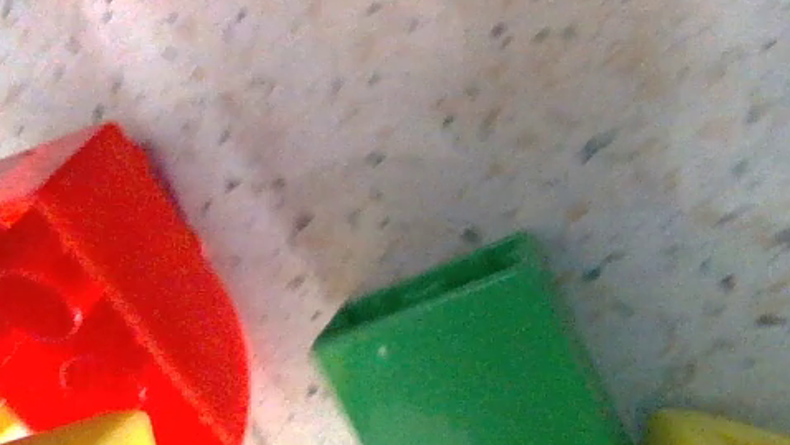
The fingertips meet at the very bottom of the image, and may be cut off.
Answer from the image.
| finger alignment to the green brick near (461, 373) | Right: 0.8 cm; up: 1.6 cm. |
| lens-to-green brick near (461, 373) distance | 8.3 cm. |
